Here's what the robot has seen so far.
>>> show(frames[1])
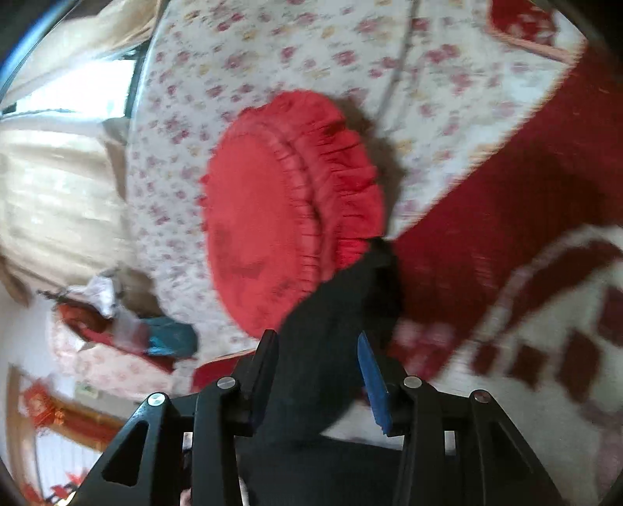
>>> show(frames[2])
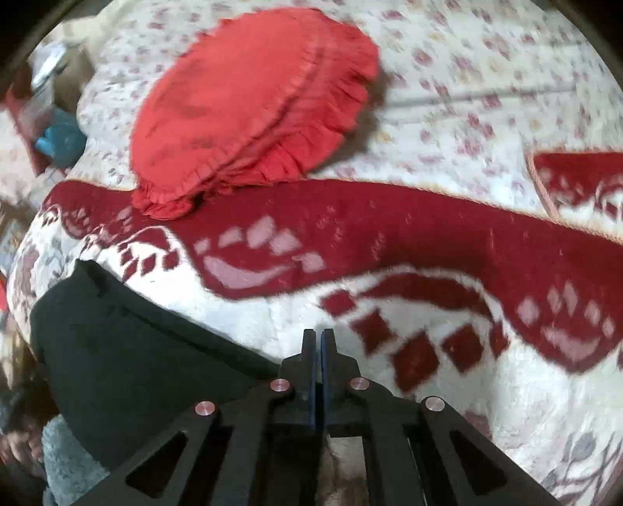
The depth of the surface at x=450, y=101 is 22.5 cm.
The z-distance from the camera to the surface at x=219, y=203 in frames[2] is 21.9 cm.
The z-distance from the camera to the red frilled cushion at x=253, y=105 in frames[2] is 19.3 cm.
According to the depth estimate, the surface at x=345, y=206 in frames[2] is 18.1 cm from the camera.
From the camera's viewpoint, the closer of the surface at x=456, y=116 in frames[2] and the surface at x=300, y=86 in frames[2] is the surface at x=300, y=86 in frames[2].
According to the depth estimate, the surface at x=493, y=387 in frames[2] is 9.5 cm from the camera.
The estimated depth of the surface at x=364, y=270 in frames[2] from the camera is 15.1 cm.
